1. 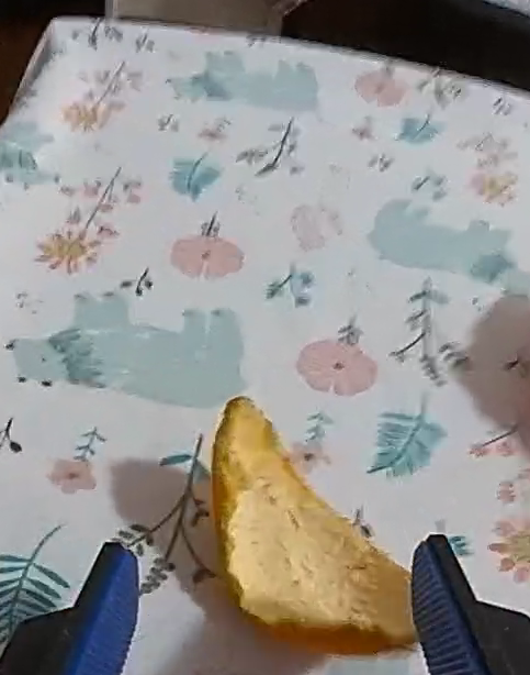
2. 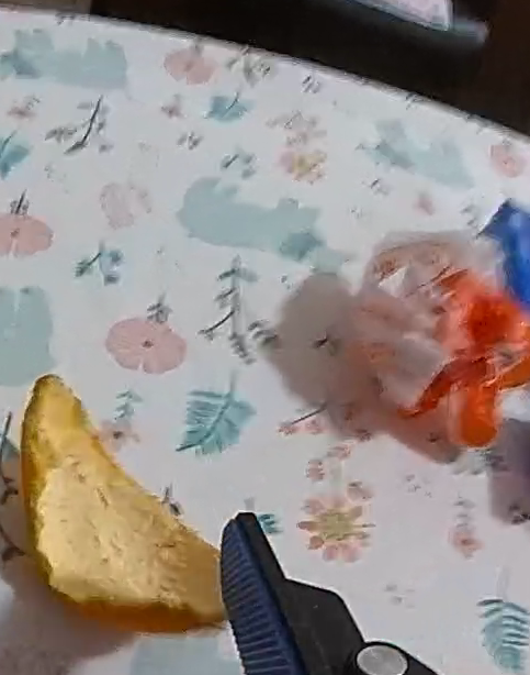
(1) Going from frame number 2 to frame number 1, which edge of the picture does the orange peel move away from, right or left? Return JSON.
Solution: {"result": "left"}
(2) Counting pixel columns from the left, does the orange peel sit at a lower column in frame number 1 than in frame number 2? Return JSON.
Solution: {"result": "no"}
